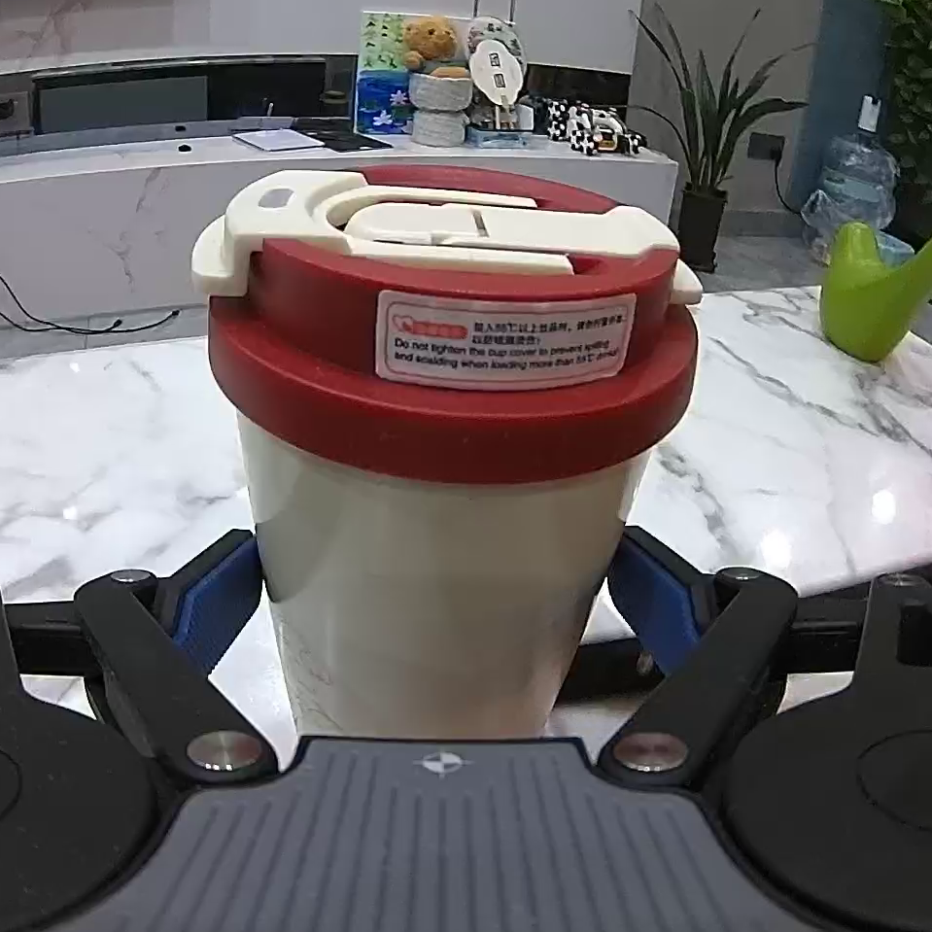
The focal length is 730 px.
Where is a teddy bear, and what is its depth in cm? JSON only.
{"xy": [428, 35], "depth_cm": 159.0}
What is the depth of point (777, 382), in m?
0.515
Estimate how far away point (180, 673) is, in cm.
7.4
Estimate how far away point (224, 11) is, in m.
1.482
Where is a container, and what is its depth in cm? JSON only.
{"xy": [455, 363], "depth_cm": 9.0}
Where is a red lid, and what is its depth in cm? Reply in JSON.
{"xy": [374, 363], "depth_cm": 9.2}
